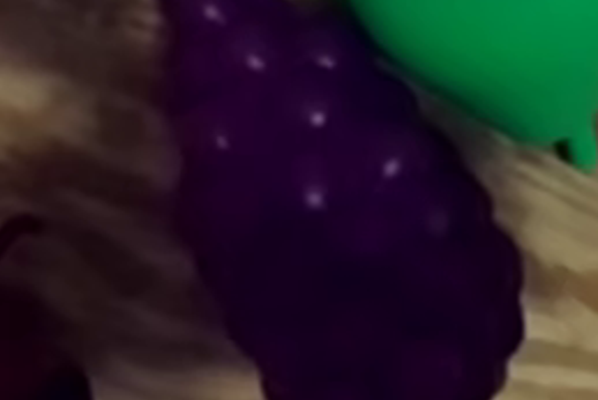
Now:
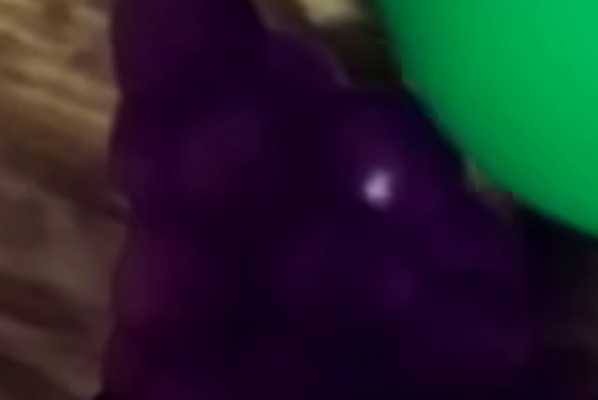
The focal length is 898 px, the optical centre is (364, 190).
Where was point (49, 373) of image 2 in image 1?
[128, 245]
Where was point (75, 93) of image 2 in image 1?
hidden
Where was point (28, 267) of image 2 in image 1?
[125, 161]
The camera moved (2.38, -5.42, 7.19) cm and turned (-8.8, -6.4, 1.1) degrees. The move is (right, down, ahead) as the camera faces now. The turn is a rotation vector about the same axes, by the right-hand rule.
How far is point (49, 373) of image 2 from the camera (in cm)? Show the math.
Match in image 1: (128, 245)
Lens distortion: too large to triangulate
Depth by eye: about 15.9 cm
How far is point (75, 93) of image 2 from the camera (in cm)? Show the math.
Match in image 1: hidden, so can't triangulate
Depth by eye: about 14.0 cm
